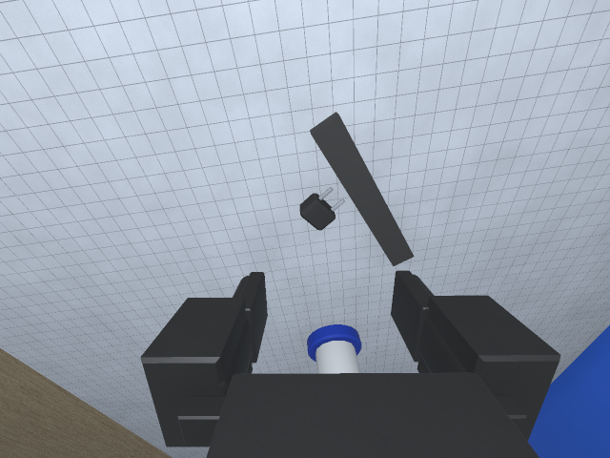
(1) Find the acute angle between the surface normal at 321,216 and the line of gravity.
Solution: 1°
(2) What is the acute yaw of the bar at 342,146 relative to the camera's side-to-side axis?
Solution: 57°
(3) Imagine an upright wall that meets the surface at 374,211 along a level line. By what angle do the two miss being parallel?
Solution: 90°
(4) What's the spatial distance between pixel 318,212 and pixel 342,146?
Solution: 6.6 cm
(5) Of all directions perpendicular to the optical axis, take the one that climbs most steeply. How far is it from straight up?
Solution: 55°
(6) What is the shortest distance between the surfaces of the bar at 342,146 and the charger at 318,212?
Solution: 0.7 cm
